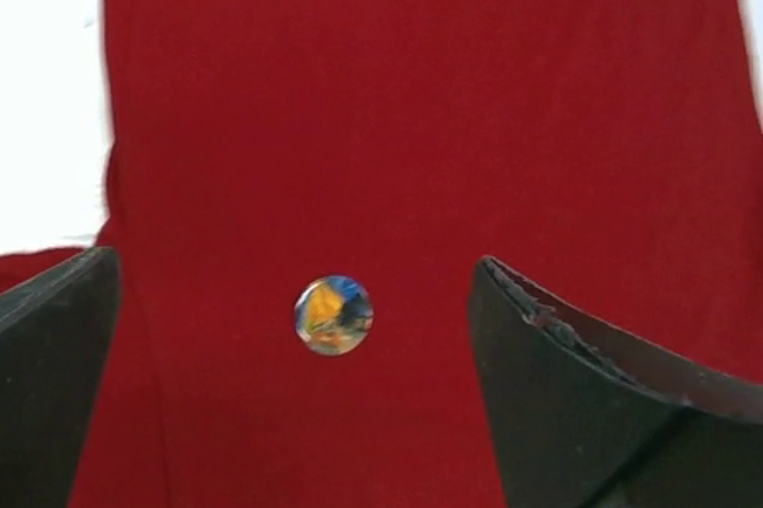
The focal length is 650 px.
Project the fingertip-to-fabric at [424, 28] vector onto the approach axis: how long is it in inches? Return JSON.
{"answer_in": 10.5}
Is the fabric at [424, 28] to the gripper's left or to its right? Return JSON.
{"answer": "right"}
